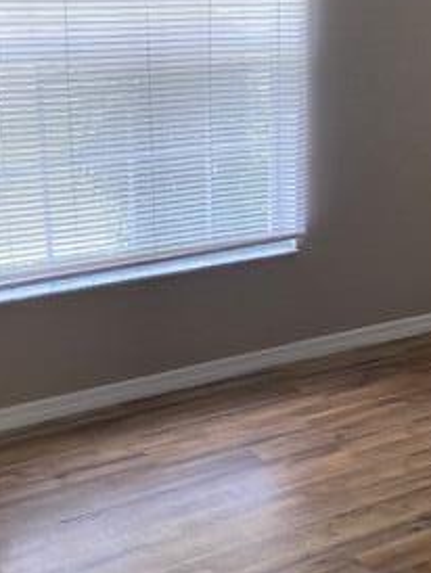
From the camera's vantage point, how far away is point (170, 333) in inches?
140

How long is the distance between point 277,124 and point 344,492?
1.37 metres

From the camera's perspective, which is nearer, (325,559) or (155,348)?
(325,559)

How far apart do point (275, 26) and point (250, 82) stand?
22cm

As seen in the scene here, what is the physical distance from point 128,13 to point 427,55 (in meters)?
1.28

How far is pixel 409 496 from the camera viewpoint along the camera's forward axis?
283cm

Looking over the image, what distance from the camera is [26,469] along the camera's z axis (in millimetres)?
3044

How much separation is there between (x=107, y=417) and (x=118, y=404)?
10 cm

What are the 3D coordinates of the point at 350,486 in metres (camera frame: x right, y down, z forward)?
(0.39, 0.58, 2.90)

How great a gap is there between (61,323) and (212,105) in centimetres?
90

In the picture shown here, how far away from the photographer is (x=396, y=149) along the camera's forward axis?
3.84 m

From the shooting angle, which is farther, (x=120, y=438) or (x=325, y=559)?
(x=120, y=438)

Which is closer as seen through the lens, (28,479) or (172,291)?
(28,479)

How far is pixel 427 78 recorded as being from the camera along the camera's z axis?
151 inches

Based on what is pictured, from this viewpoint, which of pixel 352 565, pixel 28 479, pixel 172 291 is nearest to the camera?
pixel 352 565

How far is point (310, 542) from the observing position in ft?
8.55

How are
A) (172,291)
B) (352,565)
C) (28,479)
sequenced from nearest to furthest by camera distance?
(352,565), (28,479), (172,291)

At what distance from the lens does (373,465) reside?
3.02 m

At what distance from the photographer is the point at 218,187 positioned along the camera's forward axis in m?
3.49

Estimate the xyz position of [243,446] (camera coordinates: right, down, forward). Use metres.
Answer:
(0.09, 0.51, 3.16)

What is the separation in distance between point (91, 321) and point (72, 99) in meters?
0.75

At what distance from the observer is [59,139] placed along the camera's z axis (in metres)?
3.15

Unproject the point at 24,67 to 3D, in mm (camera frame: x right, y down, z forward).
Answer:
(-589, -673, 3048)
